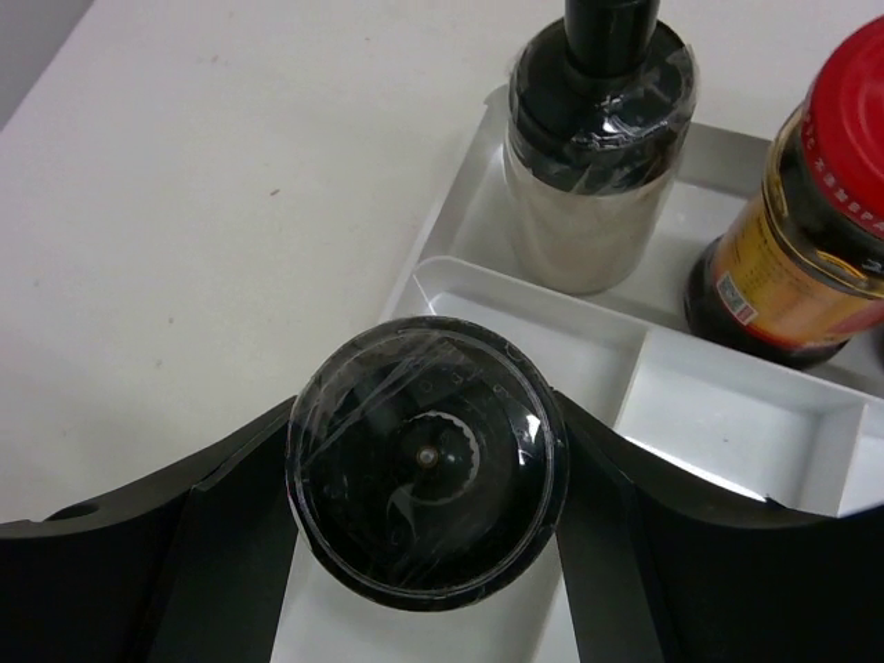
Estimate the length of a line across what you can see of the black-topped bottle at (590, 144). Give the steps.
Actual size ≈ 5.6 cm
Edges: (507, 138), (679, 152)
Apparent size = sqrt((679 - 507)^2 + (152 - 138)^2) = 173 px
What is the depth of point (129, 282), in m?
0.309
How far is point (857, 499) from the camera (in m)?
0.215
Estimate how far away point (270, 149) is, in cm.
31.9
